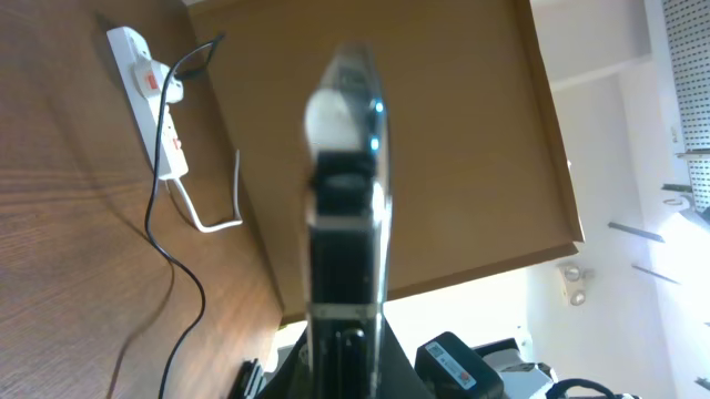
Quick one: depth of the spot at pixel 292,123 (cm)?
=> I'd estimate 89.9 centimeters.
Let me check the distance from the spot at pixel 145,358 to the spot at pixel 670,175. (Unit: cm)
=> Around 270.1 centimeters.
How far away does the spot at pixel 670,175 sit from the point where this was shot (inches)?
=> 82.2 inches or so.
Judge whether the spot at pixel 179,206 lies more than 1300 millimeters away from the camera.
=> No.
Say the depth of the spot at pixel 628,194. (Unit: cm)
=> 233.3 centimeters or so.
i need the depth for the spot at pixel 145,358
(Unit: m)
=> Maybe 0.364 meters.
